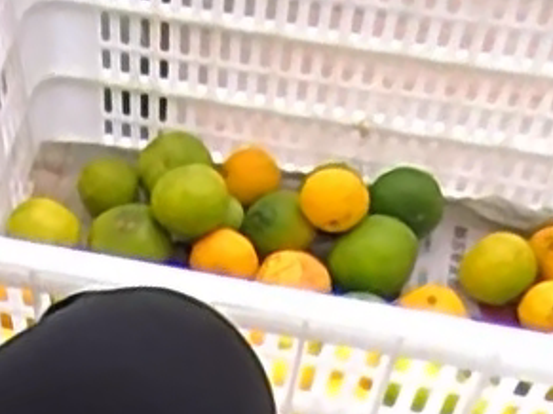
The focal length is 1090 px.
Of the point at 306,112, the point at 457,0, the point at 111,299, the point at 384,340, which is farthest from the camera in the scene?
the point at 306,112

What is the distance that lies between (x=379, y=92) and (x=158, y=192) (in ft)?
0.65

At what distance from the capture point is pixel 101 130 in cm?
97.8

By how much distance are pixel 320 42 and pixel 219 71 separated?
96 millimetres

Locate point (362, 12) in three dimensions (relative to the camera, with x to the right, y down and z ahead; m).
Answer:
(0.065, -0.149, 0.841)

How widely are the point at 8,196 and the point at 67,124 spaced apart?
0.11 metres

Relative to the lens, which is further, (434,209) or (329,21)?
(434,209)

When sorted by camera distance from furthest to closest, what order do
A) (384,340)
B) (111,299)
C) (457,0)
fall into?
1. (457,0)
2. (384,340)
3. (111,299)

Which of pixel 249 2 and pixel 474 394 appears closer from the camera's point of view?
pixel 474 394

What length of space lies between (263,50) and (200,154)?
11.0 centimetres

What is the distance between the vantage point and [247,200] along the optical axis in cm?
93.7

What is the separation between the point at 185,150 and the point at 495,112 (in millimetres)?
263

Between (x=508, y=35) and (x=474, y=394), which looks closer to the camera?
(x=474, y=394)

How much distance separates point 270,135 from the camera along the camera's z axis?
3.145 ft

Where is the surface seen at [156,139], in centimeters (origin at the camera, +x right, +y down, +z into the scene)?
(-10.7, -6.0, 96.5)

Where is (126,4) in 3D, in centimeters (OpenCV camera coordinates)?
(-12.1, -16.3, 86.8)

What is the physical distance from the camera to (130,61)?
0.91 m

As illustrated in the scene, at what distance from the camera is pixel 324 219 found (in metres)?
0.89

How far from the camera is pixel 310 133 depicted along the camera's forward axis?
95.4 centimetres

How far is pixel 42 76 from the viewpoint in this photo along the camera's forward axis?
93.1 centimetres

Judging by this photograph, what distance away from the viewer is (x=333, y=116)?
0.93 metres

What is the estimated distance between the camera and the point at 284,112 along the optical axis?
3.080ft

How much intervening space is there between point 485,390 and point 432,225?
32.5cm
